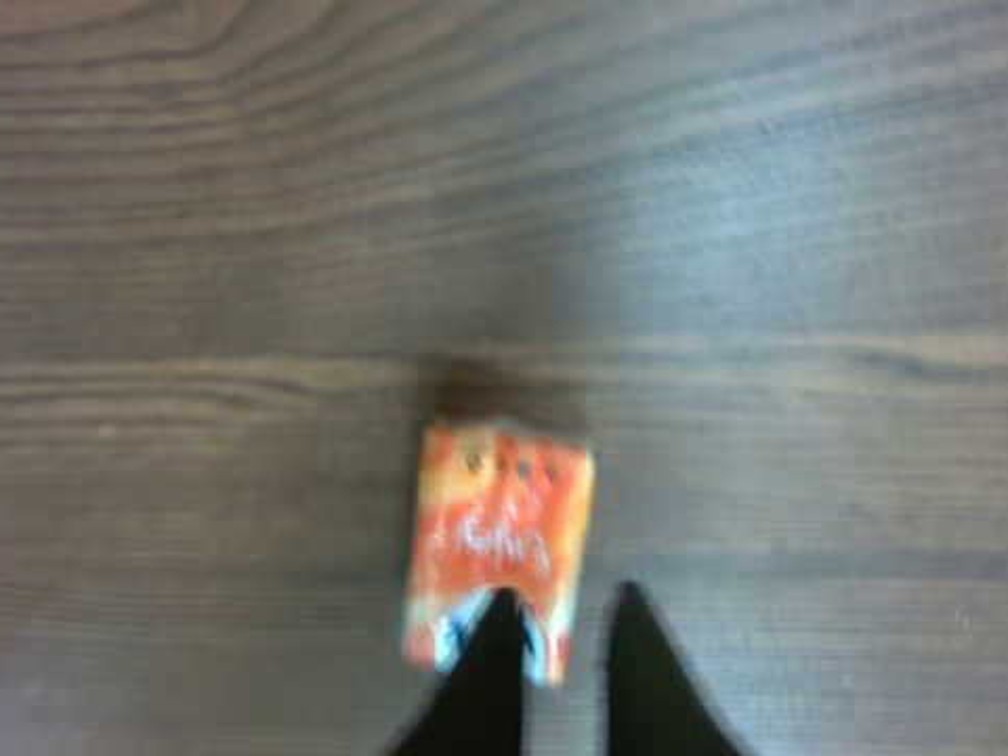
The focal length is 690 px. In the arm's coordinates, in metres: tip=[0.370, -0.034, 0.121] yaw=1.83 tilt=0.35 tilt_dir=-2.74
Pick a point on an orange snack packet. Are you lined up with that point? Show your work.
Orange snack packet: at (507, 479)
Where the gripper would land: (569, 456)
Gap right in the picture ≈ -0.018 m
Gap up in the picture ≈ -0.007 m
Picture right, in the arm's axes = (cos(yaw), sin(yaw)) = (cos(1.83), sin(1.83)) = (-0.256, 0.967)
Picture up, in the arm's axes = (-sin(yaw), cos(yaw)) = (-0.967, -0.256)
Move = gap right × picture right + gap up × picture up = -0.018 × (-0.256, 0.967) + (-0.007) × (-0.967, -0.256) = (0.011, -0.016) m
Target = tip + move = (0.370, -0.034) + (0.011, -0.016) = (0.381, -0.050) m
Length of the move = √(0.011² + (-0.016)²) = 0.019 m
Lined up (within 0.02 m)? 0.019 < 0.02, so yes
